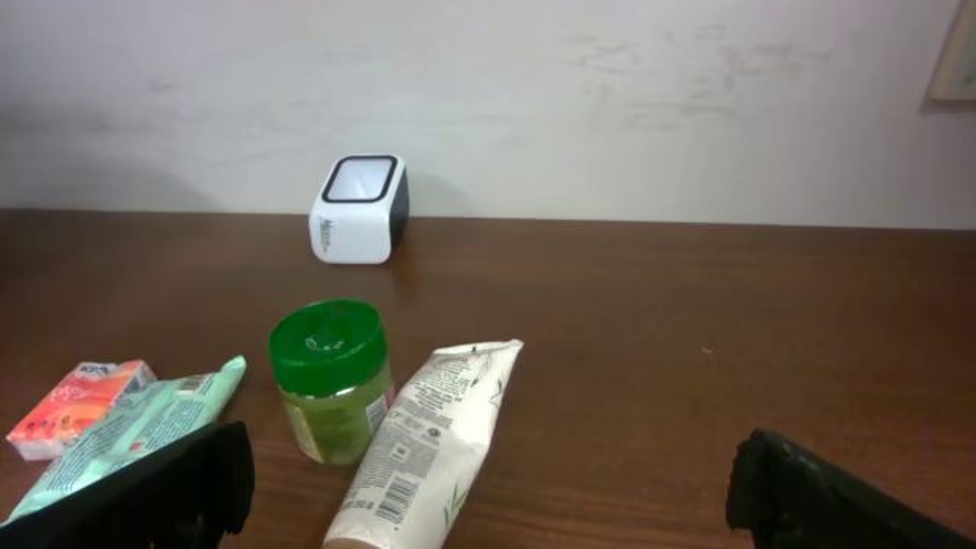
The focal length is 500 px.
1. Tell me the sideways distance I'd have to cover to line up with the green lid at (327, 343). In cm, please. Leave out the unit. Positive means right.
-8.9
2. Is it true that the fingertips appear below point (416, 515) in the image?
no
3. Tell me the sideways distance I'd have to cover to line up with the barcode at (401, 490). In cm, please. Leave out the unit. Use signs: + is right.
-4.0
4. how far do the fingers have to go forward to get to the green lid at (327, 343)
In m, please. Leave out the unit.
0.165
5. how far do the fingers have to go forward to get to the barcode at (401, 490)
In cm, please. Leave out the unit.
10.2
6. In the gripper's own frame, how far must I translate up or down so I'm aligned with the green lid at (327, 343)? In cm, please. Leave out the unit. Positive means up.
-8.1
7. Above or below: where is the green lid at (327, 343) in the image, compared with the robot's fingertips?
above
